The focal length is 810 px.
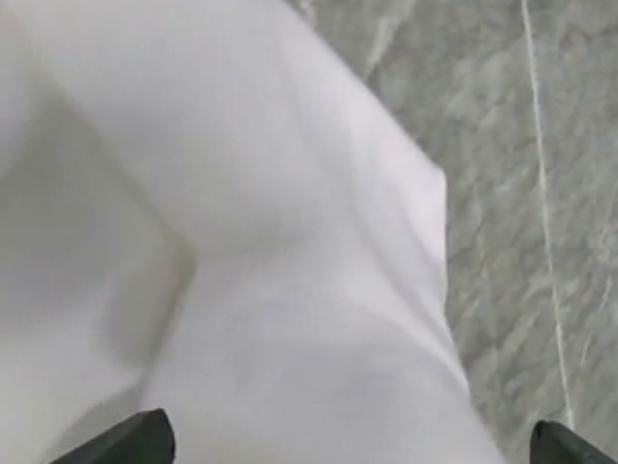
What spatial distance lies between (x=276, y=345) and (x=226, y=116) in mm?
61

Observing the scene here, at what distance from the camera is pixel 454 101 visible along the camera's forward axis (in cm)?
32.6

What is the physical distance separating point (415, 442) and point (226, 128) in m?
0.097

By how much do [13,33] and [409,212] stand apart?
12.5 cm

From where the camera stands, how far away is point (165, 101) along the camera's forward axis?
21.1 cm

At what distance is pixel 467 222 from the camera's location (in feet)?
1.083

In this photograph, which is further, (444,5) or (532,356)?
(532,356)

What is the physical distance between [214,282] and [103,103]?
0.173 ft

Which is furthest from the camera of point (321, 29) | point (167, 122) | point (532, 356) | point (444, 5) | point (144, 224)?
point (532, 356)

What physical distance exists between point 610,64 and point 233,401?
26.1 cm

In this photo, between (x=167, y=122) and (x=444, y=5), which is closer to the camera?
(x=167, y=122)

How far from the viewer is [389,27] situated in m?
0.310

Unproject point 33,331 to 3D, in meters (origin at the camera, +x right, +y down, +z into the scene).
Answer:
(-0.074, 0.027, 0.221)

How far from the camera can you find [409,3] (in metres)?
0.314

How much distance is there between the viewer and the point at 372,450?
0.683 ft

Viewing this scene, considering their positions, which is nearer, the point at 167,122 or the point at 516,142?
the point at 167,122

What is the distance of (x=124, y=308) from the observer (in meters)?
0.229

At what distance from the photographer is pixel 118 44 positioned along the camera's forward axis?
20.7 centimetres

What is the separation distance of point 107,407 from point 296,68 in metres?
0.110

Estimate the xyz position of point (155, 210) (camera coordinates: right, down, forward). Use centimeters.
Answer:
(-4.2, -0.5, 23.1)

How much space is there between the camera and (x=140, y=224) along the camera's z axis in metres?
0.231

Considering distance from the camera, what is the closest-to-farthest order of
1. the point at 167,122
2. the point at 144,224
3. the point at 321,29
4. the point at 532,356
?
the point at 167,122, the point at 144,224, the point at 321,29, the point at 532,356

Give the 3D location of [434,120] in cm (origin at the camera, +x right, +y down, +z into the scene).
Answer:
(5.0, -4.3, 32.1)
